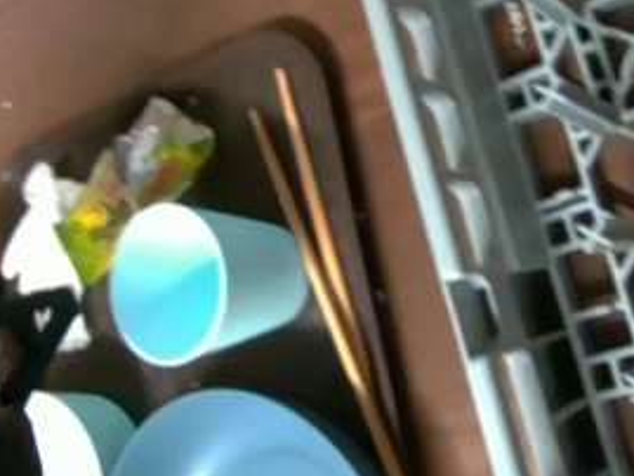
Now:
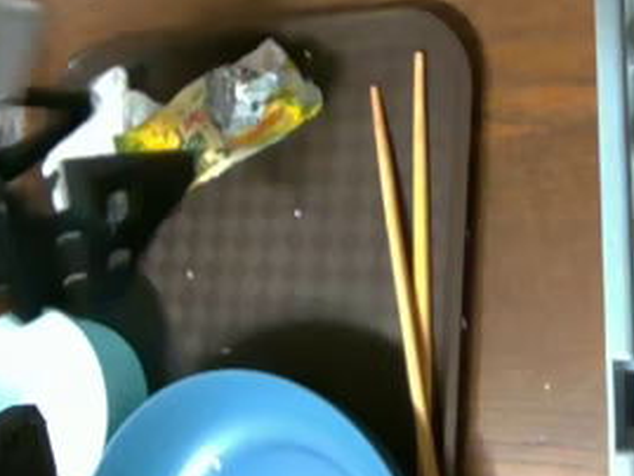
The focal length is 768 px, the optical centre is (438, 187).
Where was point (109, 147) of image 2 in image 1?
[52, 235]
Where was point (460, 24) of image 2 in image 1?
[308, 32]
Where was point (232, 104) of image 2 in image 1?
[131, 165]
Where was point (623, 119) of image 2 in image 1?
[406, 75]
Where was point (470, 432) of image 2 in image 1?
[409, 391]
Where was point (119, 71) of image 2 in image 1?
[43, 167]
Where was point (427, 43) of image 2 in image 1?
[284, 58]
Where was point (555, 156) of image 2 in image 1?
hidden
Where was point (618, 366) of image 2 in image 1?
[458, 286]
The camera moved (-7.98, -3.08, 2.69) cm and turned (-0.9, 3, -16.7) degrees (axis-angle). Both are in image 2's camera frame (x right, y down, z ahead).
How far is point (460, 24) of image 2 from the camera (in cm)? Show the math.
Same point in image 1: (308, 32)
Lens distortion: small
Without the rotation = (308, 32) rotated by (0.9, -3, 16.7) degrees = (319, -19)
Parallax in x = 319 − 460 = -141 px
Pixels from centre = 319 − 438 = -119 px
Depth = (focal length × move right − pixels from centre × move ahead) ÷ parallax = (768 × (-7.98) − (-119) × 2.69) ÷ (-141) = (-6128.64 − (-320.11)) ÷ (-141) = -5808.53 ÷ (-141) = 41.2 cm
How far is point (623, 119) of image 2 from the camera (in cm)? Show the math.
Same point in image 1: (406, 75)
Lens distortion: small
Without the rotation = (406, 75) rotated by (0.9, -3, 16.7) degrees = (402, 52)
Parallax in x = 402 − 623 = -221 px
Pixels from centre = 402 − 438 = -36 px
Depth = (focal length × move right − pixels from centre × move ahead) ÷ parallax = (768 × (-7.98) − (-36) × 2.69) ÷ (-221) = (-6128.64 − (-96.84)) ÷ (-221) = -6031.8 ÷ (-221) = 27.3 cm
